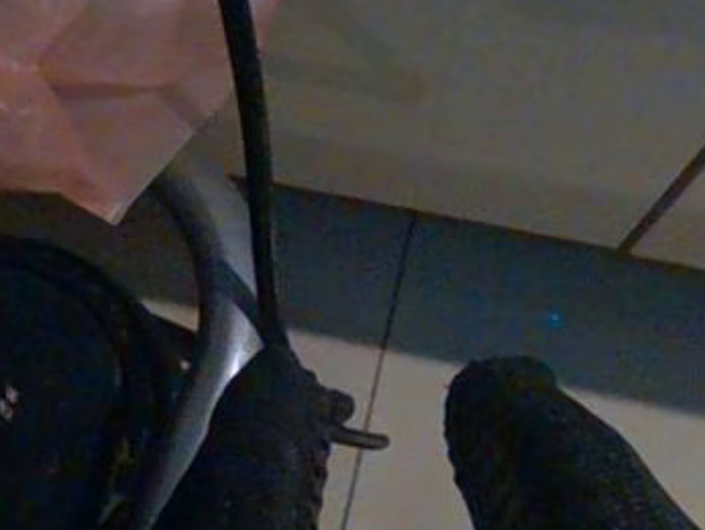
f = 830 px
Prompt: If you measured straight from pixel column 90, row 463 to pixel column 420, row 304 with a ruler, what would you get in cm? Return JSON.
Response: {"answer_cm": 42.4}

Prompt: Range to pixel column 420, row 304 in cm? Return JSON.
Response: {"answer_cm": 64.6}

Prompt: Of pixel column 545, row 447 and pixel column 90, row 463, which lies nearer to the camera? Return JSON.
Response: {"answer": "pixel column 545, row 447"}

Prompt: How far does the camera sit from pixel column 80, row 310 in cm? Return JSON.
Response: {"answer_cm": 26.4}

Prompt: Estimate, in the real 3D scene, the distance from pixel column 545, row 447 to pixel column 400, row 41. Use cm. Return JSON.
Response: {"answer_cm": 35.7}

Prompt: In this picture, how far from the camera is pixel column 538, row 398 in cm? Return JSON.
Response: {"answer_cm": 8.4}

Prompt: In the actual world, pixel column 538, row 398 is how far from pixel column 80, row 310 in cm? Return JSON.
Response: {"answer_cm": 21.0}

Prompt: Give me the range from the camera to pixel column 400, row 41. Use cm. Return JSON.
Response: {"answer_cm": 41.0}

